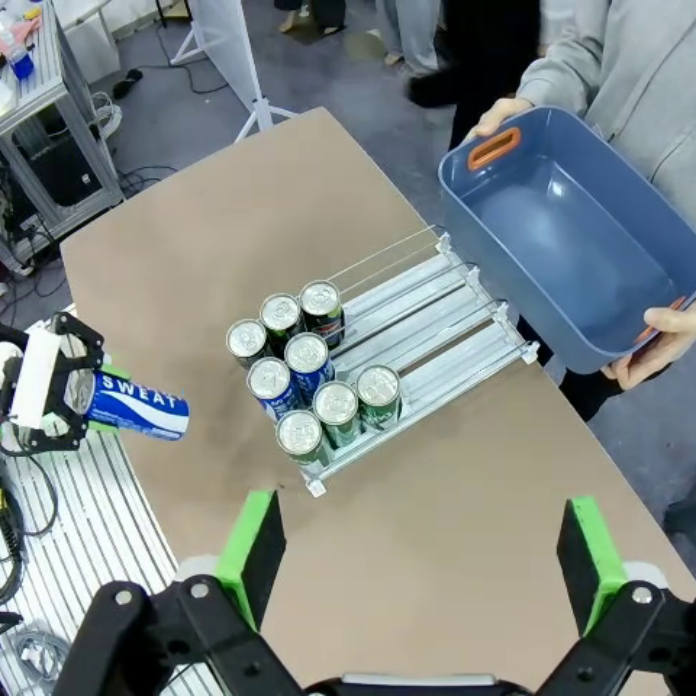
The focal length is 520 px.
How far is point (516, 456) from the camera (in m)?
0.709
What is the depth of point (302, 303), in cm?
65.2
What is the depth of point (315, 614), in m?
0.620
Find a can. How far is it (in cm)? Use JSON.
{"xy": [270, 380], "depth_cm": 58.9}
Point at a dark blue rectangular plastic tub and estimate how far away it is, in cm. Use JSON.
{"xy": [563, 225], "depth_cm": 61.1}
